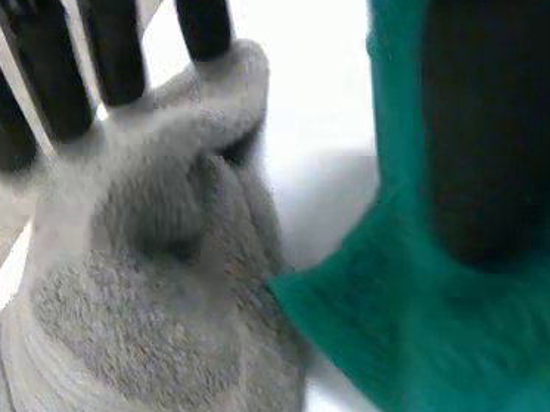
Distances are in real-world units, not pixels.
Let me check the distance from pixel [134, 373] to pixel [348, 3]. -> 20.4 centimeters
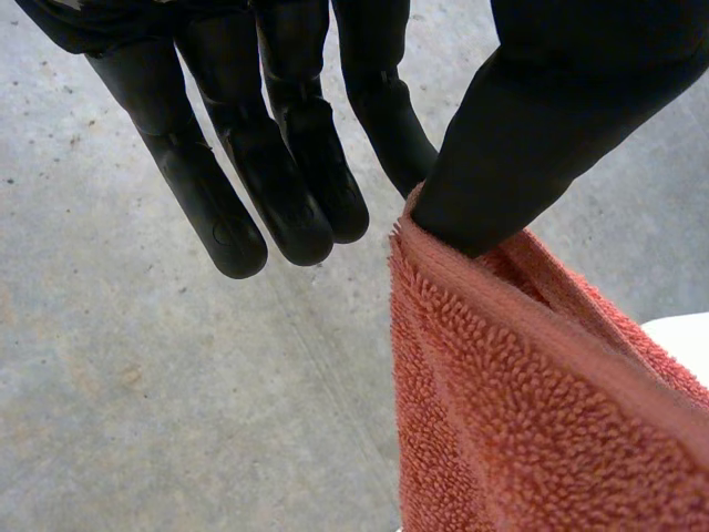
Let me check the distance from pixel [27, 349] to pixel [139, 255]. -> 19.0 centimeters
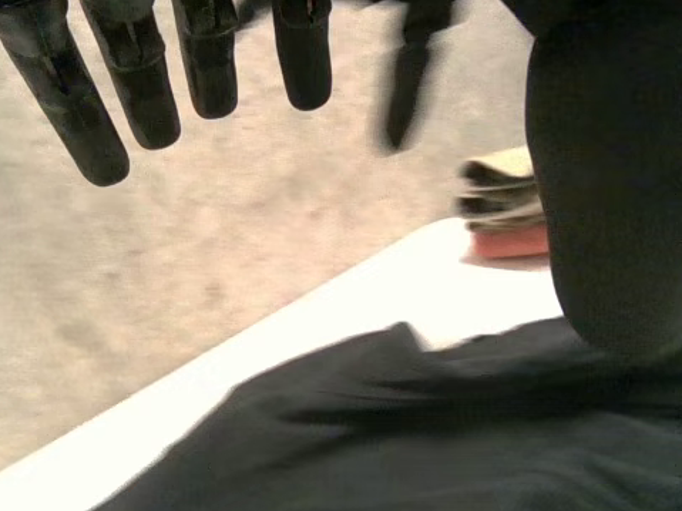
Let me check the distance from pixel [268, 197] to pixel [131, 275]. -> 22.8 centimeters
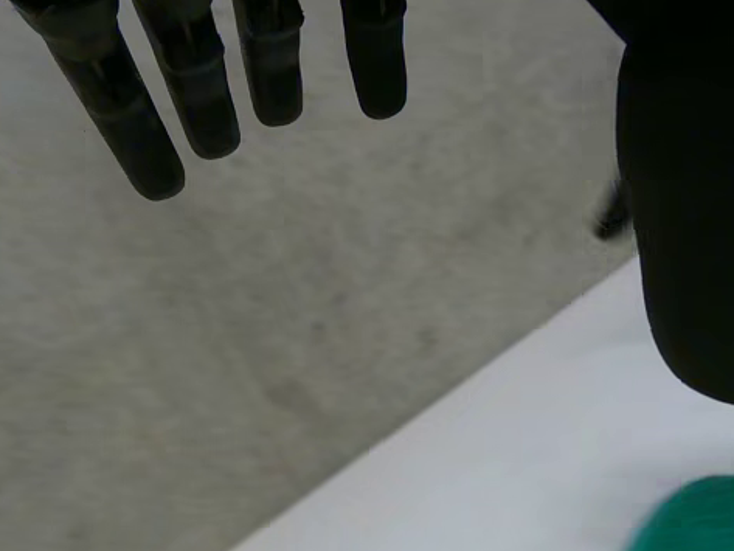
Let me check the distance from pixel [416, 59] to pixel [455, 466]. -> 50.8 centimeters
